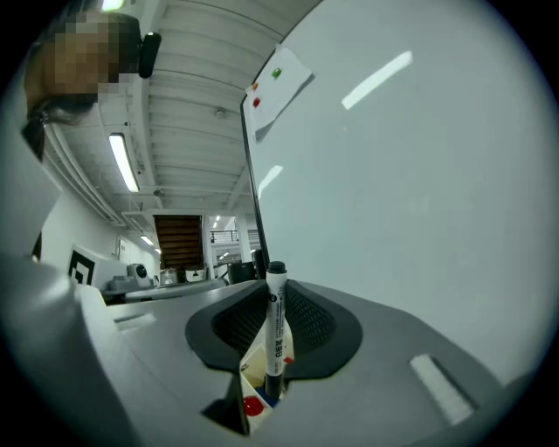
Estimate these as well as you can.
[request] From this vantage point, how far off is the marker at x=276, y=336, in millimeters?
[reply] It's 99 millimeters away.
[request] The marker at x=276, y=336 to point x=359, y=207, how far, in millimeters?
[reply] About 150 millimeters, straight-line.
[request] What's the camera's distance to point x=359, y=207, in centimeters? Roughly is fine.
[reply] I'd say 12 centimeters.
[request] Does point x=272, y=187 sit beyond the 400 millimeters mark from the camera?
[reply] No.
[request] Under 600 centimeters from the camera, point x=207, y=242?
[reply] Yes.
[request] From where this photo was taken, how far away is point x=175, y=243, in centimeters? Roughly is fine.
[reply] Roughly 281 centimeters.
